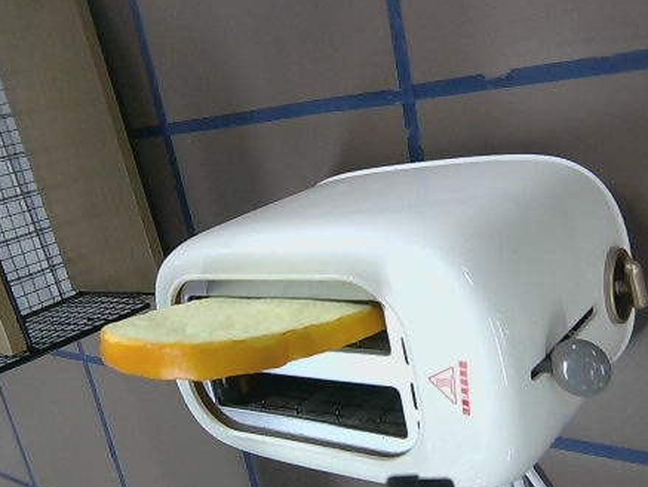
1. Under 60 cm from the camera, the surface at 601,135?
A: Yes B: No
A
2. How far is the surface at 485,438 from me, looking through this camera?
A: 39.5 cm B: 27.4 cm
B
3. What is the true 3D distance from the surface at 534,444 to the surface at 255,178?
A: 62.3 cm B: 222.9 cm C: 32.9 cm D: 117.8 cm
C
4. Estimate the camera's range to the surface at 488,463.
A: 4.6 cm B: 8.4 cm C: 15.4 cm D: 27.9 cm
D
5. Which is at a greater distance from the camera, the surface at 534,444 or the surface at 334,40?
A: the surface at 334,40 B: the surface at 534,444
A
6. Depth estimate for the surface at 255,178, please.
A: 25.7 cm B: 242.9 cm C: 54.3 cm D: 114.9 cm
C
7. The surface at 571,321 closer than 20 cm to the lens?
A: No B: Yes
A
